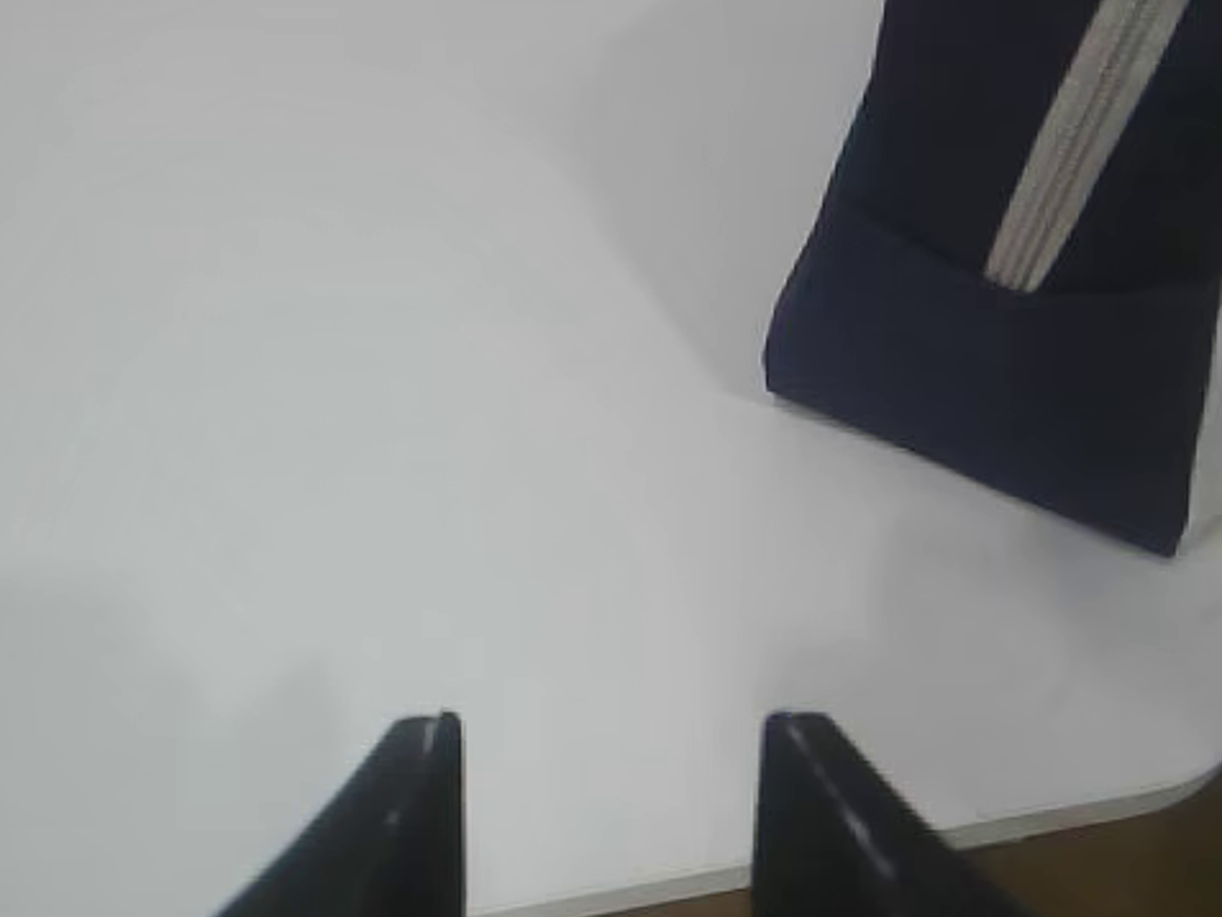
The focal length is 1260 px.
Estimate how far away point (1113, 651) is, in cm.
35.8
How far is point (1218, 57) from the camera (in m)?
0.278
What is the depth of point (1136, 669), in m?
0.354
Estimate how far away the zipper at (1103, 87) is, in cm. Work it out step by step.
Real span ≈ 1.7 cm
Endpoints: (1068, 70), (1135, 103)
Span in pixels = √((1135 − 1068)² + (103 − 70)²) = 75 px
Distance = focal length × real span ÷ span in pixels = 1260 × 1.7 ÷ 75 = 28.6 cm
